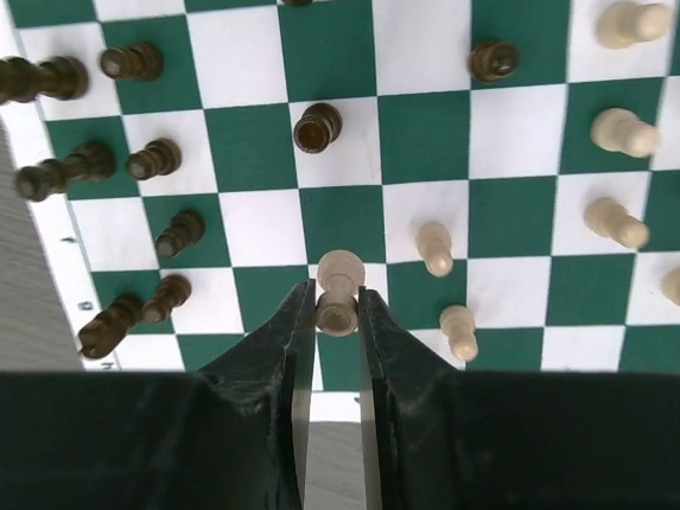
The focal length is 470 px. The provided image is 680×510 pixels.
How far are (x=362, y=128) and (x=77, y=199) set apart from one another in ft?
0.450

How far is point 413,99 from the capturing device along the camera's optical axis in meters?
0.185

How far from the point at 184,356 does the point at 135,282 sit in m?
0.047

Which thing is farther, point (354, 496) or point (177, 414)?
point (354, 496)

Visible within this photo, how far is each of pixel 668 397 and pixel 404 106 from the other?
0.169m

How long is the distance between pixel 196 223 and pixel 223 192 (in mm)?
19

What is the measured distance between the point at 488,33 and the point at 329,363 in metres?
0.167

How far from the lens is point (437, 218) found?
204 millimetres

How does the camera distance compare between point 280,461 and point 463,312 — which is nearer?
point 280,461

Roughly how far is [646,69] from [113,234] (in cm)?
23.9

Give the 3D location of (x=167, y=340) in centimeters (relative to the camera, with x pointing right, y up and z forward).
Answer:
(-9.0, -4.5, 24.4)

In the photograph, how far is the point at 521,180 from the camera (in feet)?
0.638

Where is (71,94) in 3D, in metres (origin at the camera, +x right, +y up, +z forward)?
(-0.111, 0.066, 0.189)

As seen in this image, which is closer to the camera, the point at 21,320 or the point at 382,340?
the point at 382,340

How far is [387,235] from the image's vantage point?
0.209 meters

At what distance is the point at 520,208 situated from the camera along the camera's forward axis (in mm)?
199

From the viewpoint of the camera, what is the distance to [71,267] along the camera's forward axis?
9.14 inches

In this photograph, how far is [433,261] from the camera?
7.27 inches

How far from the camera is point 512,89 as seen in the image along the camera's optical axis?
180 millimetres

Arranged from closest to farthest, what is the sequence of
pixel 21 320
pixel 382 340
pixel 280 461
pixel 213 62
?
pixel 280 461 < pixel 382 340 < pixel 213 62 < pixel 21 320

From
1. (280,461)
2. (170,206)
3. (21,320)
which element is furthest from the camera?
(21,320)

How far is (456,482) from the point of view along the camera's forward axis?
3.5 cm

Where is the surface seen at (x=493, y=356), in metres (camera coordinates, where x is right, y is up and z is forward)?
(0.076, -0.050, 0.230)
